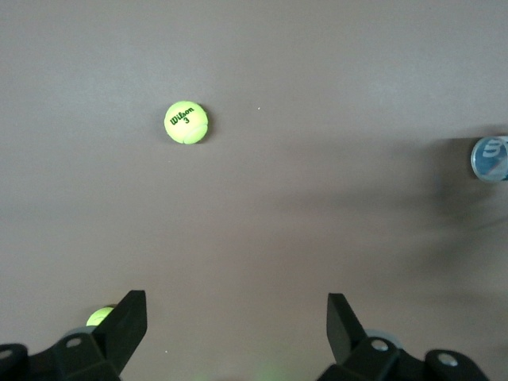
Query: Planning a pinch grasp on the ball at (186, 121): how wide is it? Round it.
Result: 7 centimetres
